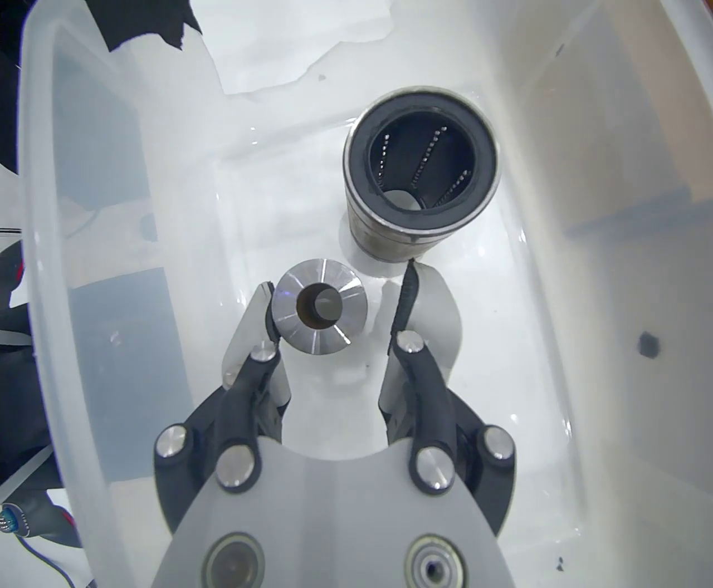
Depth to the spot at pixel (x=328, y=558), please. Depth: 0.045 m.
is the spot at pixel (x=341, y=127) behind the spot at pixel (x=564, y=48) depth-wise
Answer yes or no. yes
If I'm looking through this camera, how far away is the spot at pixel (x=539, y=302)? 0.144 m.
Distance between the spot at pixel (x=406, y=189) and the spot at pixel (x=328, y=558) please Looks like 0.146 m.
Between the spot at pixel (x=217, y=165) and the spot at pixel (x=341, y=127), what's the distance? About 0.080 m.
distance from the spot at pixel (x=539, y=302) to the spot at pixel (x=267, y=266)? Roughly 0.158 m in a straight line.
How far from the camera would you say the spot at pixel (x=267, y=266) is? I'd estimate 0.159 m.
